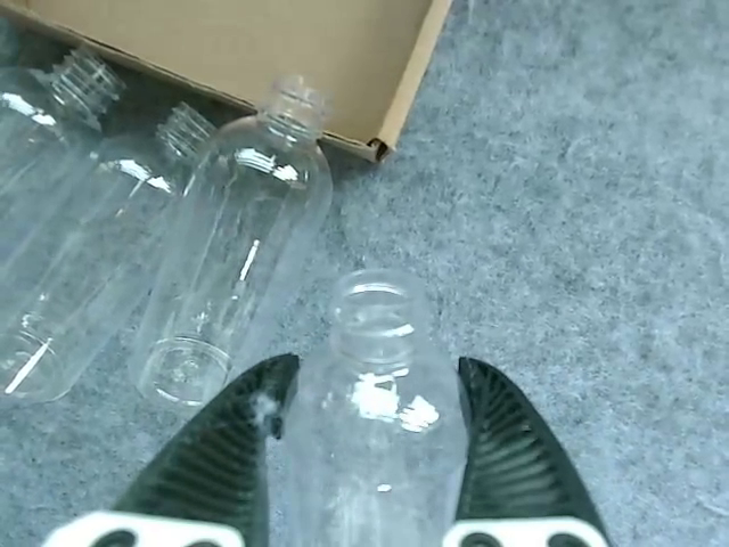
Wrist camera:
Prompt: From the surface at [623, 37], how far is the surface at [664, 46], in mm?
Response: 16

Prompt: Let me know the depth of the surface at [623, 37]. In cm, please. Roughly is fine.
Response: 19

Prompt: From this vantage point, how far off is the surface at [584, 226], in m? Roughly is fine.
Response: 0.20

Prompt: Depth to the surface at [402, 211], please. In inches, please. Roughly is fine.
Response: 8

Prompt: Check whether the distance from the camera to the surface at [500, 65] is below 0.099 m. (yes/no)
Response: no

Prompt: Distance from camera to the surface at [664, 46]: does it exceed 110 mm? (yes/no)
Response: yes

